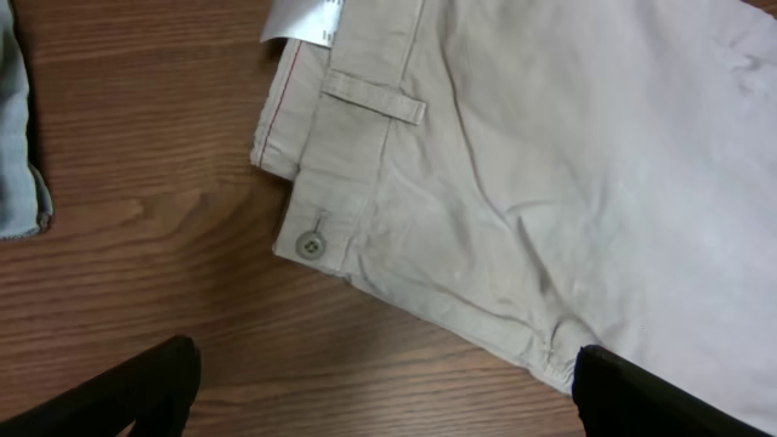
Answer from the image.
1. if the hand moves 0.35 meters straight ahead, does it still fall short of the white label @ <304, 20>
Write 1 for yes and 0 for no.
0
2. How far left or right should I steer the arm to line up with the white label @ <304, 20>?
left 52 millimeters
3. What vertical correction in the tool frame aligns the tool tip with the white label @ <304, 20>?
up 76 millimeters
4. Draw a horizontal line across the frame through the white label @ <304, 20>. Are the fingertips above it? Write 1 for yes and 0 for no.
0
